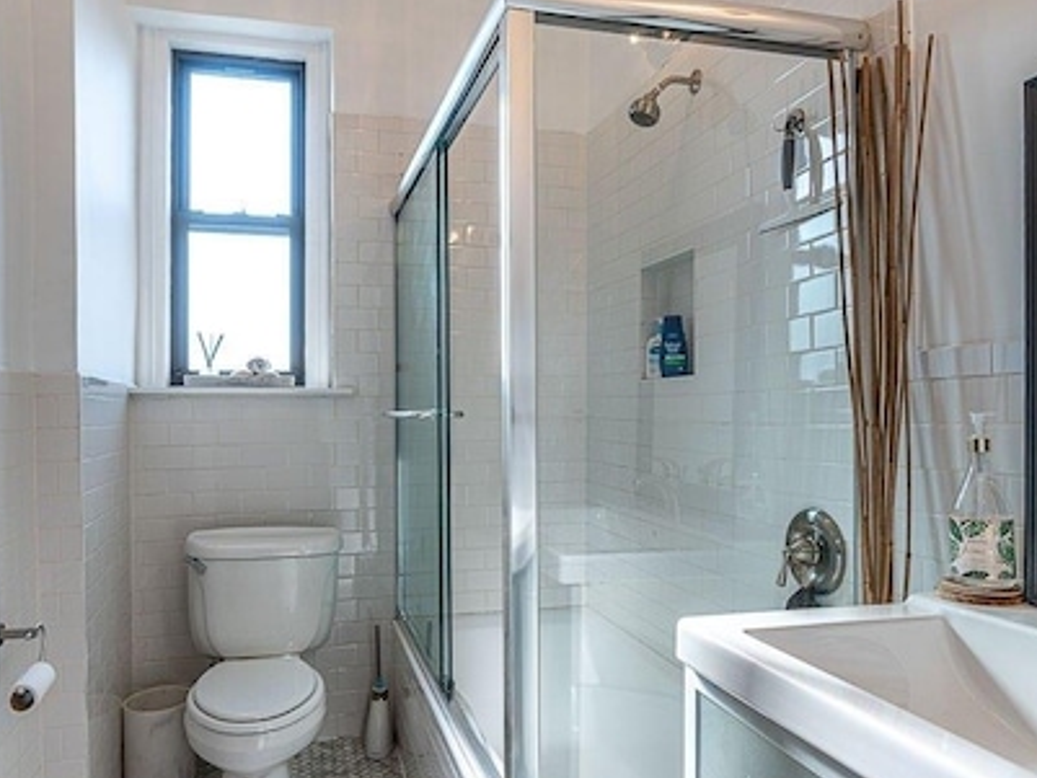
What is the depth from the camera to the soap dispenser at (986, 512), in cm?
122.7
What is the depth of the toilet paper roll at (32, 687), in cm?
153.3
